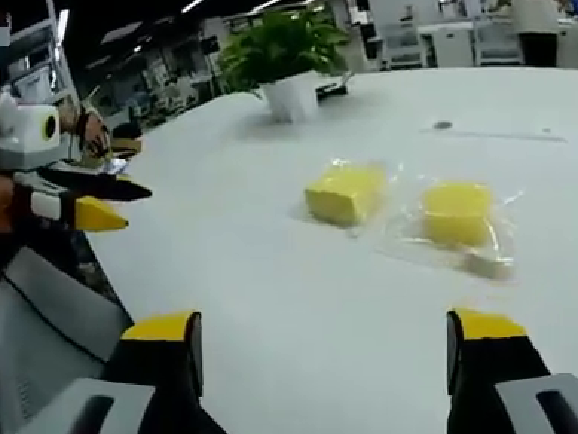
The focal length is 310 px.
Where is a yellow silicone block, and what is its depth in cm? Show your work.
Pixel: (345, 196)
Edges: (306, 196), (382, 196)
Size in pixels = 382 − 306 = 76 px
Actual size ≈ 10.1 cm
Depth = focal length × actual size ÷ size in pixels = 310 × 10.1 ÷ 76 = 41.2 cm
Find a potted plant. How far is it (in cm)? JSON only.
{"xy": [272, 55], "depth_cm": 74.1}
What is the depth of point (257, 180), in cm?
59.7
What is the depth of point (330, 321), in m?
0.268
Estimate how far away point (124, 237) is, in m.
0.526
